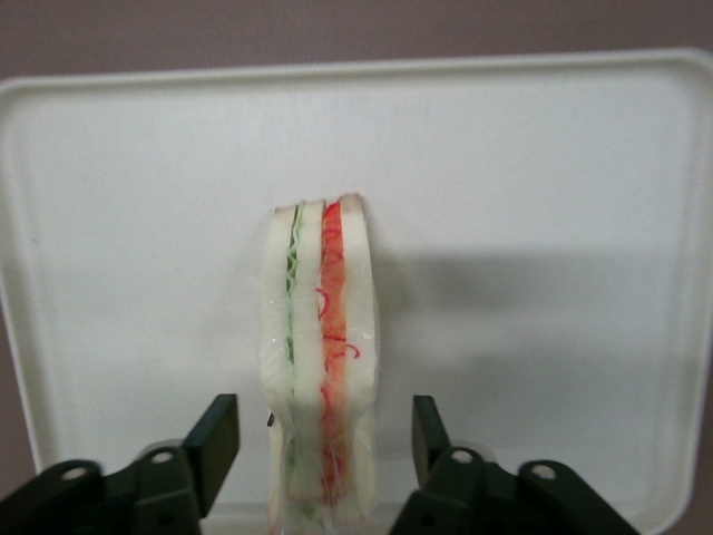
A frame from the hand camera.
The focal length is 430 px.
The tray at (535, 223) closer than the sandwich at (324, 357)? Yes or no?
no
Please verify whether the lens is less than 0.1 meters from the spot at (576, 79). Yes or no?
no
Find the depth of the spot at (412, 363). (Unit: m) Just the number.
0.241
Give me the range from the camera to the spot at (627, 77). (Unit: m) Just the number.
0.209
